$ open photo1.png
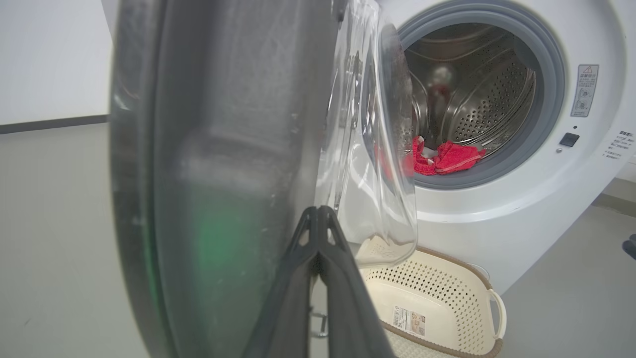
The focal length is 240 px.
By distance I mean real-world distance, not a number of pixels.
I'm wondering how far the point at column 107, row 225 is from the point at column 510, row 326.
It comes to 114.9 centimetres.
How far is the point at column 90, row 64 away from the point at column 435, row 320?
Around 179.8 centimetres, point to point.
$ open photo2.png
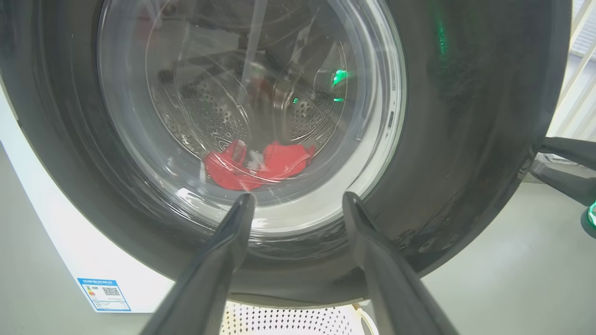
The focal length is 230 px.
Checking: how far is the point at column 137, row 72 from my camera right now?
The camera is 25.8 centimetres from the point at column 137, row 72.
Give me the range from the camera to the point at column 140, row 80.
Somewhere near 26.4 centimetres.
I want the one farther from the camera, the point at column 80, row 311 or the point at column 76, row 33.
My answer is the point at column 80, row 311.
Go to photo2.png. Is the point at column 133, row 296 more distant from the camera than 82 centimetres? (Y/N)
N.
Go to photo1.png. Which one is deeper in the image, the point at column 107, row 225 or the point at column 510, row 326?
That would be the point at column 107, row 225.
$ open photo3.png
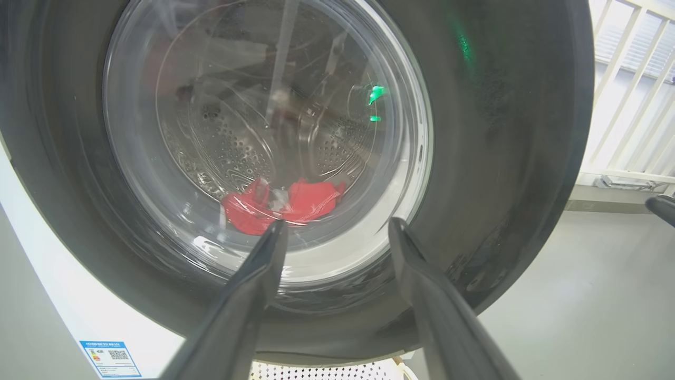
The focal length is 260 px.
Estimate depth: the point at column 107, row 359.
Around 39.0 centimetres.
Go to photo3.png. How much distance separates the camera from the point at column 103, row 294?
The point at column 103, row 294 sits about 33.0 centimetres away.
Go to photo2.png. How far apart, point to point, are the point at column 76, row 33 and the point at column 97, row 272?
~37.8 centimetres
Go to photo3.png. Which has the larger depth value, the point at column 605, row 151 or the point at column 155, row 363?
Probably the point at column 605, row 151.
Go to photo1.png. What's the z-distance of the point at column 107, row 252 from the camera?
63.5 centimetres.
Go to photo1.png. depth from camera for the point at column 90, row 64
Maybe 115.3 centimetres.
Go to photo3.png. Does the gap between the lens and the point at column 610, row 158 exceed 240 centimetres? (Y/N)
N.
